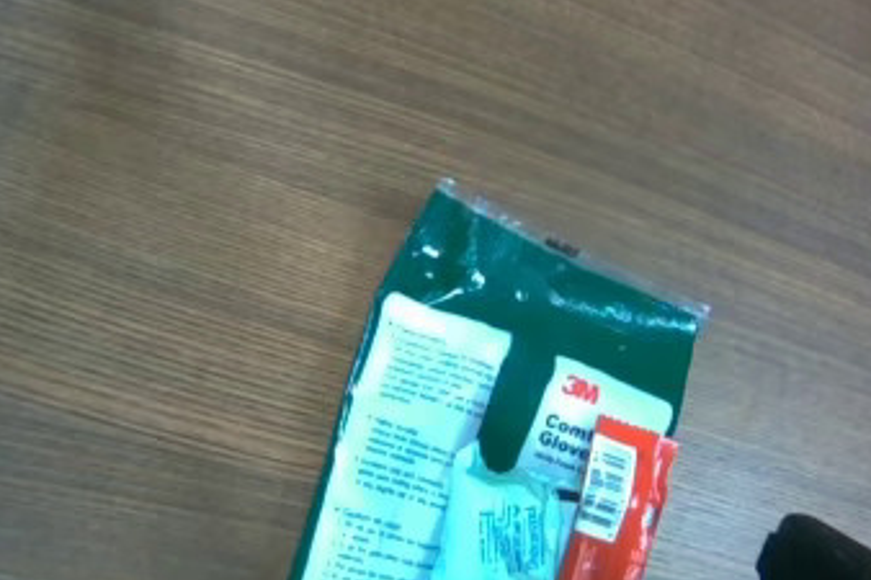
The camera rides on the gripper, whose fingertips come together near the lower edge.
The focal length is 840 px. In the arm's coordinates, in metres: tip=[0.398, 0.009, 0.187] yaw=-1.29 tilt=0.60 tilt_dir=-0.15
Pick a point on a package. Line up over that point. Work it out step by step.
Package: at (622, 501)
Where the gripper would land: (162, 414)
Gap right in the image ≈ 0.172 m
Gap up in the image ≈ -0.034 m
Image right, in the arm's axes = (cos(yaw), sin(yaw)) = (cos(-1.29), sin(-1.29)) = (0.277, -0.961)
Image up, in the arm's axes = (-sin(yaw), cos(yaw)) = (0.961, 0.277)
Move = gap right × image right + gap up × image up = 0.172 × (0.277, -0.961) + (-0.034) × (0.961, 0.277) = (0.015, -0.175) m
New position = tip + move = (0.398, 0.009) + (0.015, -0.175) = (0.413, -0.166) m
Length of the move = √(0.015² + (-0.175)²) = 0.176 m
Lined up before moving (within 0.02 m)? 0.176 ≥ 0.02, so no
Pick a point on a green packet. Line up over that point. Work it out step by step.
Green packet: at (519, 344)
Where the gripper would land: (162, 414)
Gap right in the image ≈ 0.131 m
Gap up in the image ≈ 0.026 m
Image right, in the arm's axes = (cos(yaw), sin(yaw)) = (cos(-1.29), sin(-1.29)) = (0.277, -0.961)
Image up, in the arm's axes = (-sin(yaw), cos(yaw)) = (0.961, 0.277)
Move = gap right × image right + gap up × image up = 0.131 × (0.277, -0.961) + 0.026 × (0.961, 0.277) = (0.061, -0.119) m
New position = tip + move = (0.398, 0.009) + (0.061, -0.119) = (0.459, -0.110) m
Length of the move = √(0.061² + (-0.119)²) = 0.134 m
Lined up before moving (within 0.02 m)? 0.134 ≥ 0.02, so no
